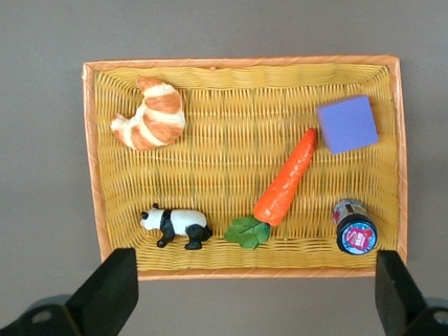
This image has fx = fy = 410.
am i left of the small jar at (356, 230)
Yes
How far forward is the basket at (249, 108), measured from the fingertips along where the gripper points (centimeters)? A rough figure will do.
Estimated 40 centimeters.
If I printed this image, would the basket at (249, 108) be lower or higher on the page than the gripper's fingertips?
The basket at (249, 108) is higher in the image.
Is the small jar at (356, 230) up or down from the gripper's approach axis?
Shift down.
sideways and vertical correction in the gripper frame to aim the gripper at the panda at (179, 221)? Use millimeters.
You'd move 128 millimeters left and 106 millimeters down.
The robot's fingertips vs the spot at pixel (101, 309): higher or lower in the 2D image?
In the 2D image, the robot's fingertips appear higher than the spot at pixel (101, 309).
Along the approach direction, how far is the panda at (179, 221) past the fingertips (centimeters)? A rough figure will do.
37 centimeters forward.
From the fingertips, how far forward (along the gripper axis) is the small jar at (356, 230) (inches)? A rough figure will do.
The small jar at (356, 230) is 12 inches ahead.
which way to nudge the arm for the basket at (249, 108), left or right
Should be left.
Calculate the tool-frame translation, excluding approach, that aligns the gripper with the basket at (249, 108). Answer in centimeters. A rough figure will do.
It's 3 centimeters left and 4 centimeters up.
